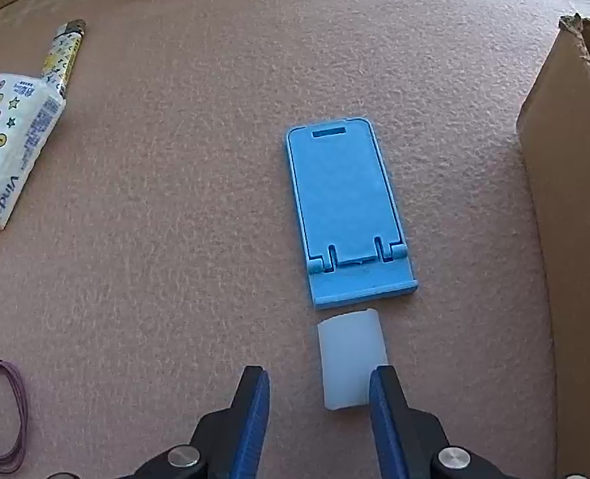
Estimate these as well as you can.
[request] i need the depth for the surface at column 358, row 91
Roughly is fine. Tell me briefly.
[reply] Maybe 18 cm.
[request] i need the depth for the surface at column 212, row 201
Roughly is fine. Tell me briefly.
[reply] Maybe 16 cm.
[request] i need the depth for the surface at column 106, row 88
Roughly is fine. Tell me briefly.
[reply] Maybe 20 cm.
